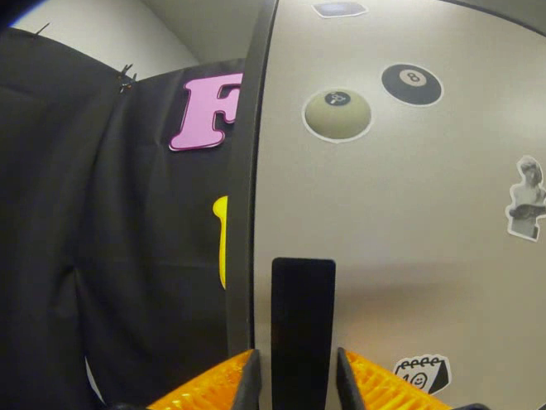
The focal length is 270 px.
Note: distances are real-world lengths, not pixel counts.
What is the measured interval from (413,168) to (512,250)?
3.40 inches

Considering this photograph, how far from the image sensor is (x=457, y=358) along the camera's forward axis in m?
0.105

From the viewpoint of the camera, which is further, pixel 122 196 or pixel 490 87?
pixel 122 196

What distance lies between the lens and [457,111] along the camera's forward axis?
0.437 ft

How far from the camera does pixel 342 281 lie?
0.135 m

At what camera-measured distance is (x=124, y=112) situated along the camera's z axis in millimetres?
802

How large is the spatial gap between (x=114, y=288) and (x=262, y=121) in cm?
65.1

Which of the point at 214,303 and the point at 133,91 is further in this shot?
the point at 133,91

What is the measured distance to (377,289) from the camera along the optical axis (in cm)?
12.9

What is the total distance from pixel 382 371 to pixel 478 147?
15.8 centimetres

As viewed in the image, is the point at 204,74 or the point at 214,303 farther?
the point at 204,74

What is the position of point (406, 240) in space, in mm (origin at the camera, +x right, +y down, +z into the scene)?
(73, 20, 131)

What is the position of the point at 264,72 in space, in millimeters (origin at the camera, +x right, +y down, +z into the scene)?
(-9, -114, 177)

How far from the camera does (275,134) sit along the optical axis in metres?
0.163

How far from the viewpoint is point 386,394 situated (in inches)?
2.78

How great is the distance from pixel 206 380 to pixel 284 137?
0.517 feet

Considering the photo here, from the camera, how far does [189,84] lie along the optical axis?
0.797 metres
